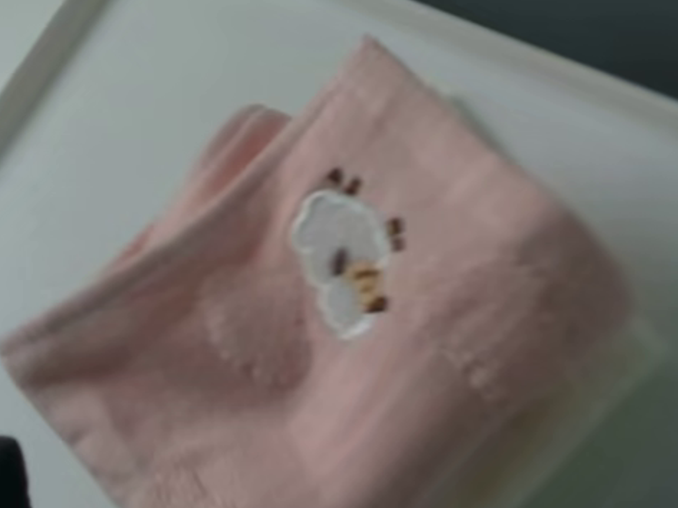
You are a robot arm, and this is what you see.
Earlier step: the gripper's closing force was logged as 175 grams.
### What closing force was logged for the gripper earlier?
The logged closing force was 175 grams.

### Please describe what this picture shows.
A blurry close-up shows a pink cloth with a white sheep design lying crumpled on a pale surface.

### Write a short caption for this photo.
Pink cloth with sheep design

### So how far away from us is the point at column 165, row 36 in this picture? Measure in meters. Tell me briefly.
About 0.361 meters from the camera.

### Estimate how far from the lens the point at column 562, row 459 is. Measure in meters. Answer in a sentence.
That's 0.270 meters.

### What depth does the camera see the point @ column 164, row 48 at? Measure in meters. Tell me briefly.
About 0.359 meters from the camera.

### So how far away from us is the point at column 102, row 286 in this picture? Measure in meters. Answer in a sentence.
That's 0.236 meters.

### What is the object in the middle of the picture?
It is a pink cloth, possibly a small towel, with a sheep design on it.

